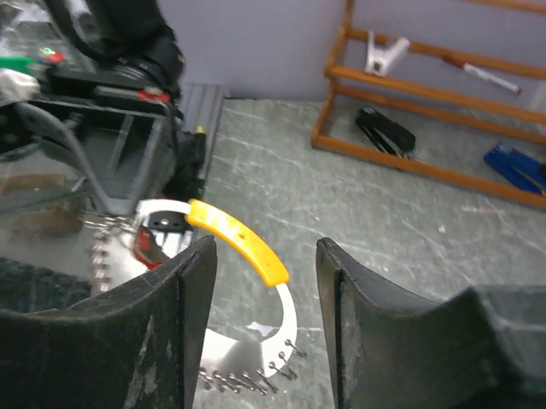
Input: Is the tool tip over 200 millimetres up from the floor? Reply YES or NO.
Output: YES
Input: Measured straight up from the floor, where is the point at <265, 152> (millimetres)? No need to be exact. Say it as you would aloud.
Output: Zero millimetres
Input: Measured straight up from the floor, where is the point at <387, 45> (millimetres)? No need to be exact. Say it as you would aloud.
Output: One hundred seventy-six millimetres
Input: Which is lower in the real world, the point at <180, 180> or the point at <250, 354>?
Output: The point at <180, 180>
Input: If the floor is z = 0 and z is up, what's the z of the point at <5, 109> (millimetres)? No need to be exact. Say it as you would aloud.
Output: Three hundred fifty millimetres
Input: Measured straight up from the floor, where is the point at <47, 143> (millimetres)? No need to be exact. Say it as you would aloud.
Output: Three hundred thirty-seven millimetres
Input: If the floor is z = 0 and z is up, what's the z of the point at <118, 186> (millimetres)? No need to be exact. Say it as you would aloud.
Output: Three hundred fifty-three millimetres
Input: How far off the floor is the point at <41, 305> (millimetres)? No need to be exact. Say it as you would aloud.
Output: Zero millimetres
